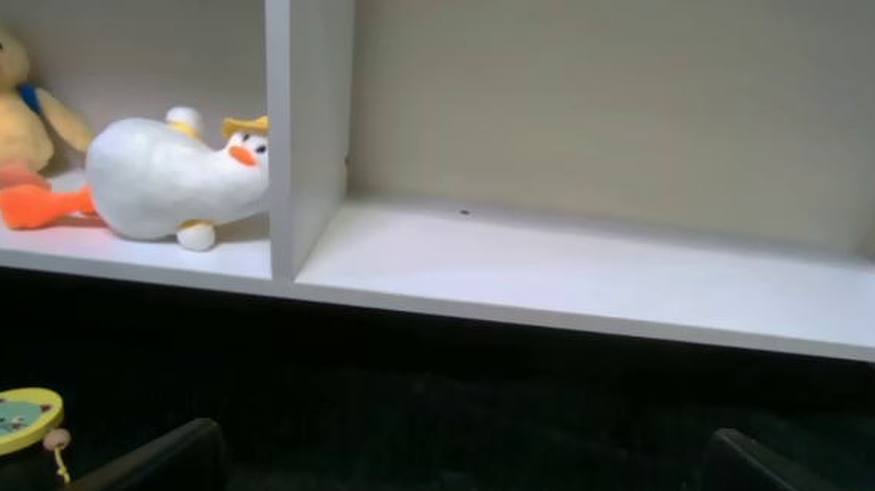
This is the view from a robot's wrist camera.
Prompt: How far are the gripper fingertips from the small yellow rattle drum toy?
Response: ~31.7 cm.

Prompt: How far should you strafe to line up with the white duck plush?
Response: 17.9 cm left.

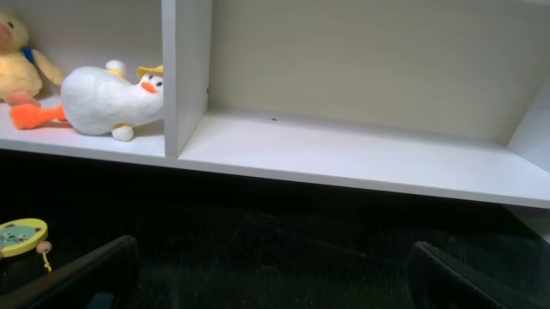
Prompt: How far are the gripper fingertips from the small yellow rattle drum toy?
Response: ~31.7 cm.

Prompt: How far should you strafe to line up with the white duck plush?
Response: 17.9 cm left.

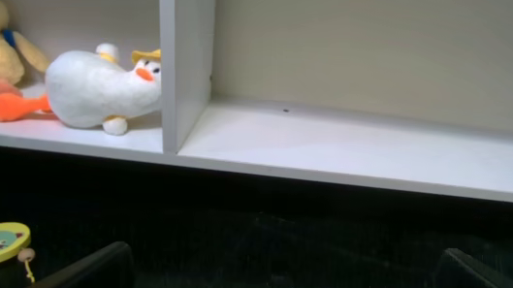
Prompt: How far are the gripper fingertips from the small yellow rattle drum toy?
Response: ~31.8 cm.

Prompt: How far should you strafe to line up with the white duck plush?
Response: 17.9 cm left.

